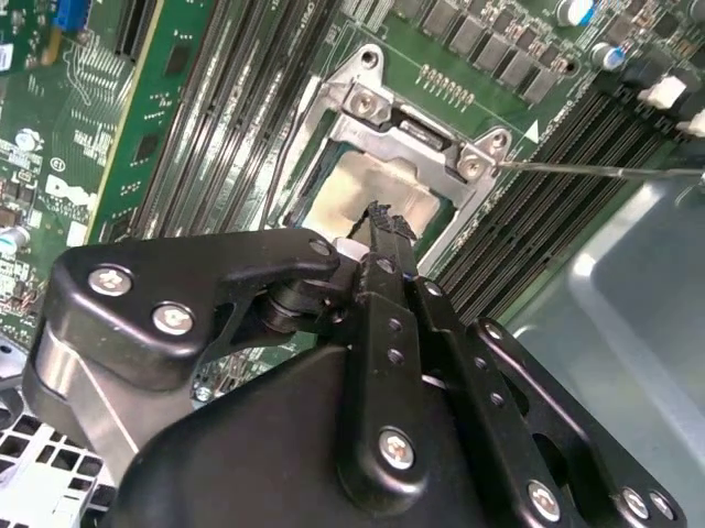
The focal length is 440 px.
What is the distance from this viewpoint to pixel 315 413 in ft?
0.229

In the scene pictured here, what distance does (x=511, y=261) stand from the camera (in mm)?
187

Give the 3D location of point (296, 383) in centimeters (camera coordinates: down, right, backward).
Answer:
(2.0, -0.9, -7.4)

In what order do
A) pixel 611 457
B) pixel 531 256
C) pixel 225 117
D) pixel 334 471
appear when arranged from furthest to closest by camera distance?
pixel 531 256, pixel 225 117, pixel 611 457, pixel 334 471

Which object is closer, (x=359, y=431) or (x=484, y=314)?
(x=359, y=431)

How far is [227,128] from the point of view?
153 millimetres

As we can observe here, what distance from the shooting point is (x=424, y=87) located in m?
0.149

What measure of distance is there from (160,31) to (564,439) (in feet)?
0.452

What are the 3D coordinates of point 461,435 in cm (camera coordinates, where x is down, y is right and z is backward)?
(3.2, 2.0, -8.0)

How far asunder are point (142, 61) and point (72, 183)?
77 millimetres

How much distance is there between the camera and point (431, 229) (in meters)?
0.175

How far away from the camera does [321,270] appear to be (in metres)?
0.108

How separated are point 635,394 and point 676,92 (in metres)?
0.098

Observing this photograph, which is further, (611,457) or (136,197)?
(136,197)

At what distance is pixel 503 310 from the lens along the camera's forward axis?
203 millimetres

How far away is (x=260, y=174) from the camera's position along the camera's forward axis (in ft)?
0.536

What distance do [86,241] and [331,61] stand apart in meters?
0.099

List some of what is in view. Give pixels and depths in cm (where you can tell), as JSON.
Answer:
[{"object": "cover", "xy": [424, 136], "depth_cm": 15.5}, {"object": "thin locking lever", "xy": [600, 169]}, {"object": "cpu", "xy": [354, 182], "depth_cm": 16.1}]
